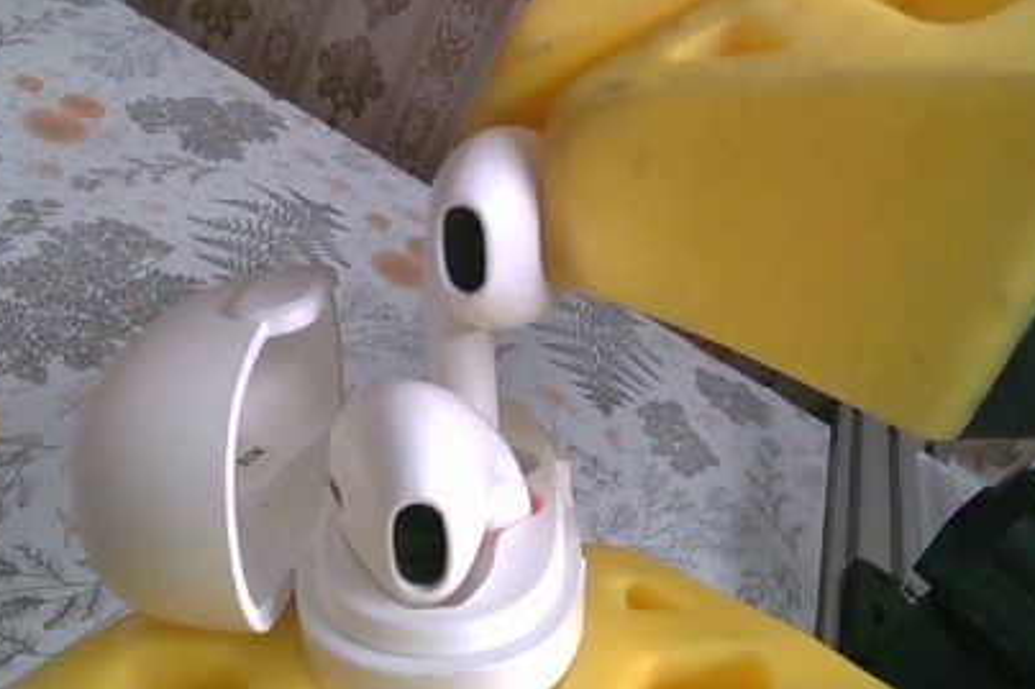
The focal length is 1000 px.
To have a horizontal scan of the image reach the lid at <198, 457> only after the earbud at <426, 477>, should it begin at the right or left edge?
right

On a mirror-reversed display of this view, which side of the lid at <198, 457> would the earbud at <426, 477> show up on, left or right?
left

